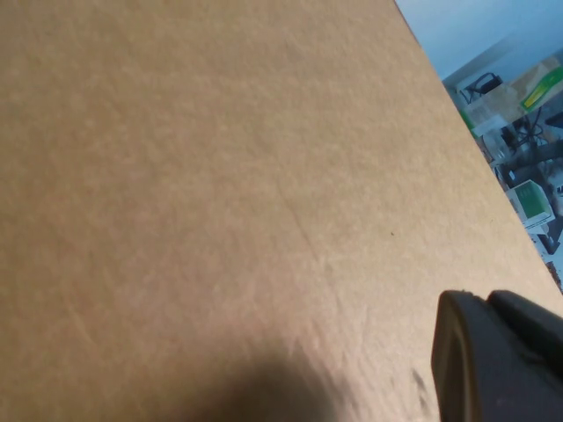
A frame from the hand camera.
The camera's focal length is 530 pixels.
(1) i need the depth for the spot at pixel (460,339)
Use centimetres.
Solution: Approximately 9.6 cm.
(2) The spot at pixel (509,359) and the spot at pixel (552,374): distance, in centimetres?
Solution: Estimated: 0.6 cm.
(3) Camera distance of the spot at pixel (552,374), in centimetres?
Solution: The camera is 8.3 cm from the spot at pixel (552,374).
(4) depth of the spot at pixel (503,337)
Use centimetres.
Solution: Roughly 9.3 cm from the viewpoint.
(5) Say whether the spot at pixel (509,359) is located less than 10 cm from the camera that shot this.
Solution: yes
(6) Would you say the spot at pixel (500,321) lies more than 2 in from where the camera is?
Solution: yes
